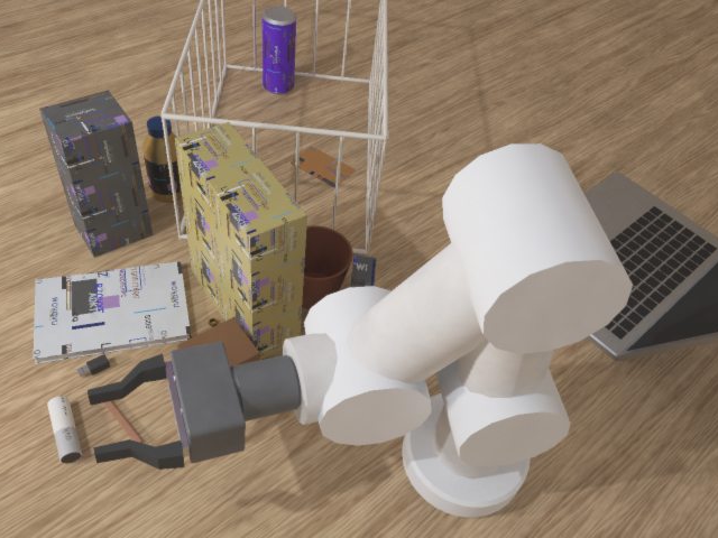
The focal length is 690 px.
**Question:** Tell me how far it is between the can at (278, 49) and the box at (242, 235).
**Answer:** Best guess: 53.1 cm.

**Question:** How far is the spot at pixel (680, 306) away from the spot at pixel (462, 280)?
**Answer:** I get 52.8 cm.

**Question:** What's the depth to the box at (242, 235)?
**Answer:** The depth is 66.5 cm.

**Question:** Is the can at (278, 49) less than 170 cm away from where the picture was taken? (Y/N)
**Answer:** Y

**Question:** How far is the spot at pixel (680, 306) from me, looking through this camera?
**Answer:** Its depth is about 88.9 cm.

